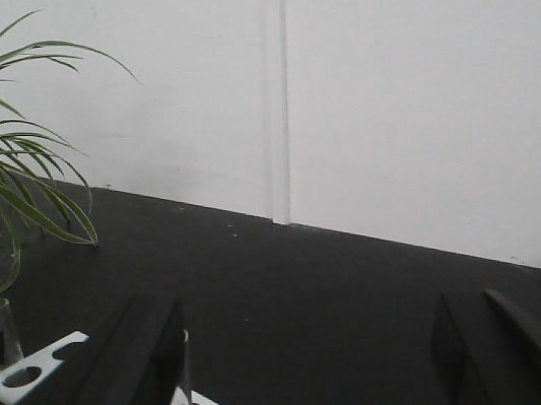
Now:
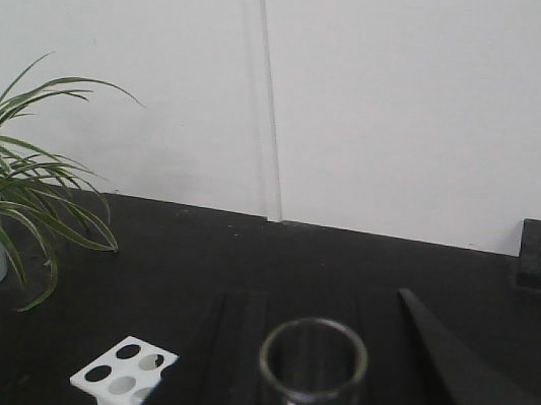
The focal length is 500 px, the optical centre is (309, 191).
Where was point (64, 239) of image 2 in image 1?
[40, 230]
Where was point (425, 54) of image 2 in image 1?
[468, 25]
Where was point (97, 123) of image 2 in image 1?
[93, 108]
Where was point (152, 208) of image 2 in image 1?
[145, 205]
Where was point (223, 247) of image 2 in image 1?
[219, 247]
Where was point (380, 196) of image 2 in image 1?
[405, 197]
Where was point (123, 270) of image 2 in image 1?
[99, 266]
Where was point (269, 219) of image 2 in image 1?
[275, 221]
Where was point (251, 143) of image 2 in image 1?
[259, 132]
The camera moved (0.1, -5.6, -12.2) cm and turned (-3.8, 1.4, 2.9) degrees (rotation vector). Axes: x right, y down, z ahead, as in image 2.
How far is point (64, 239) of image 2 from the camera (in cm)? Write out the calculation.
Match in image 1: (40, 230)
Lens distortion: small
With the camera's turn undone = (40, 230) rotated by (3.8, -1.4, -2.9) degrees = (27, 211)
Shift in x = 27 - 64 = -37 px
Pixels from centre = 27 - 309 = -282 px
Depth = (focal length * move right - pixels from centre * move ahead) / shift = (500 * 0.1 - (-282) * (-12.2)) / (-37) = (50 - 3440.4) / (-37) = -3390.4 / (-37) = 91.6 cm
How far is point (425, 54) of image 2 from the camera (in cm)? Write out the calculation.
Match in image 1: (468, 25)
Lens distortion: small
With the camera's turn undone = (468, 25) rotated by (3.8, -1.4, -2.9) degrees = (449, -19)
Shift in y = -19 - 54 = -73 px
Pixels from centre = -19 - 191 = -210 px
Depth = (focal length * move down - pixels from centre * move ahead) / shift = (500 * (-5.6) - (-210) * (-12.2)) / (-73) = (-2800 - 2562) / (-73) = -5362 / (-73) = 73.5 cm
